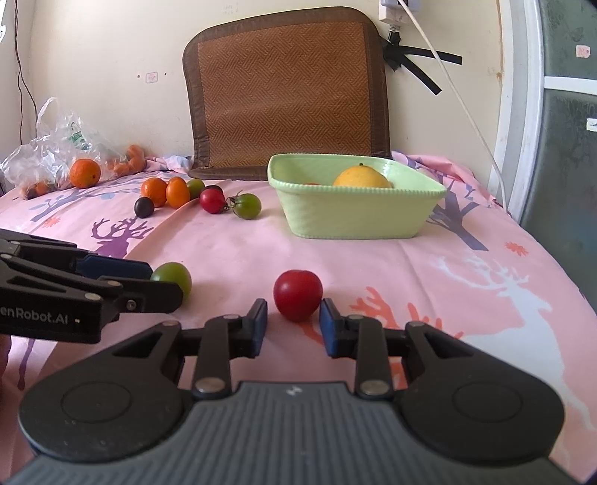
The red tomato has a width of 3 centimetres.
